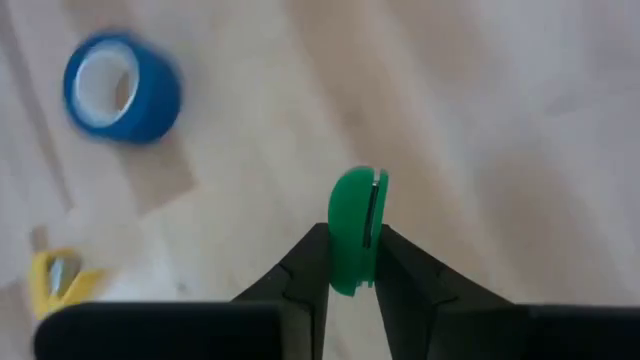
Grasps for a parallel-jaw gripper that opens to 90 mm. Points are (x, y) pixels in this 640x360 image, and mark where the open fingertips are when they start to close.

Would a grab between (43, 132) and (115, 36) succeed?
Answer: No

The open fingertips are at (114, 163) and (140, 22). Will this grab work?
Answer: Yes

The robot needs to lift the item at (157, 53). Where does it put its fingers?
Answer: [[113, 158], [152, 27]]

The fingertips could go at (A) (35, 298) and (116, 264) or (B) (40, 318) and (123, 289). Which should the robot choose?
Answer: A

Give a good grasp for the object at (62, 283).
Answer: [[47, 227], [83, 327]]

